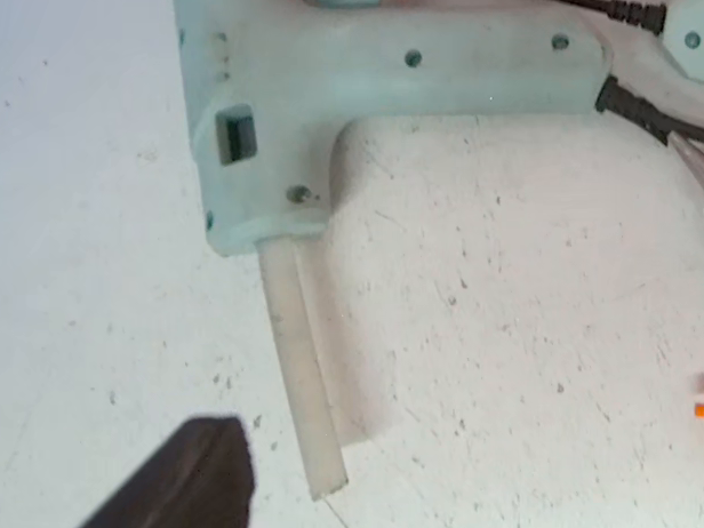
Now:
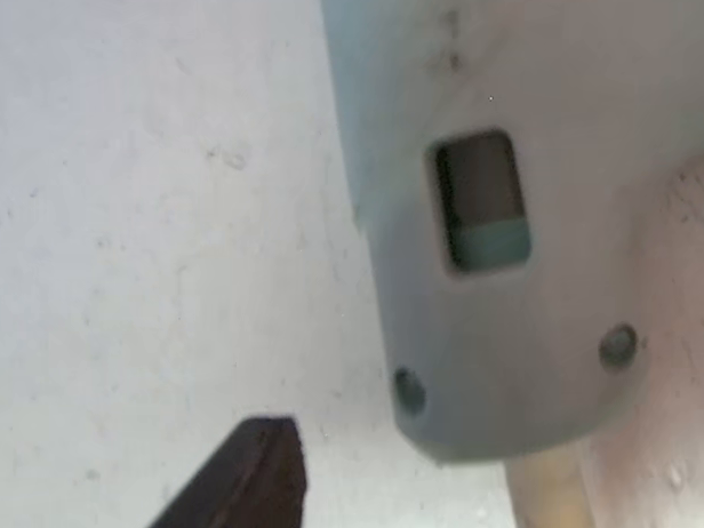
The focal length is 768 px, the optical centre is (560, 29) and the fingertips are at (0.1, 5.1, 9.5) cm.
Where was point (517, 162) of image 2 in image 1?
[253, 116]
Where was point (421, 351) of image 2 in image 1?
[212, 201]
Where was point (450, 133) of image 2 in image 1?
[225, 107]
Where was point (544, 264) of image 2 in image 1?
[262, 156]
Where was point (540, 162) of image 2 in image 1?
[262, 115]
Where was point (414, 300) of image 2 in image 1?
[209, 179]
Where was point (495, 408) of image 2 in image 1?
[239, 218]
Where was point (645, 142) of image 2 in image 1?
[313, 107]
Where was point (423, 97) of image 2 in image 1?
[212, 92]
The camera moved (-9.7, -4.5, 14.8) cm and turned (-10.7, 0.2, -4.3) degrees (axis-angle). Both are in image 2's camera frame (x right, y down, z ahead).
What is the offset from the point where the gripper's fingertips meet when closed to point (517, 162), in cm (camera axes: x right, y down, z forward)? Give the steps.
In image 1: (253, 116)
Lens distortion: small
With the camera's turn undone = (253, 116) rotated by (10.7, -0.2, 4.3) degrees = (250, -51)
Disparity in x = 250 - 517 = -267 px
Pixels from centre = 250 - 560 = -310 px
Depth = (focal length * move right - pixels from centre * move ahead) / disparity = (768 * (-9.7) - (-310) * 14.8) / (-267) = (-7449.6 - (-4588)) / (-267) = -2861.6 / (-267) = 10.7 cm
Right of the camera ~ -0.6 cm
Down from the camera ~ 1.7 cm
Offset = (right, down, depth) - fingertips = (-0.6, 1.7, 10.7) - (0.1, 5.1, 9.5) = (-0.7, -3.4, 1.2) cm
If I closed now, would that point be between the fingertips? no
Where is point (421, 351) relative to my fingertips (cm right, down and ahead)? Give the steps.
In image 1: (212, 201)
Lens distortion: small
With the camera's turn undone = (212, 201) rotated by (10.7, -0.2, 4.3) degrees = (210, 29)
Disparity in y = 29 - 351 = -322 px
Pixels from centre = 29 - 29 = 0 px
Depth = (focal length * move down - pixels from centre * move ahead) / disparity = (768 * (-4.5) - 0 * 14.8) / (-322) = (-3456 - 0) / (-322) = -3456 / (-322) = 10.7 cm
Right of the camera ~ -1.9 cm
Down from the camera ~ 4.2 cm
Offset = (right, down, depth) - fingertips = (-1.9, 4.2, 10.7) - (0.1, 5.1, 9.5) = (-2.0, -0.9, 1.2) cm
If I closed now, would that point be between the fingertips? maybe
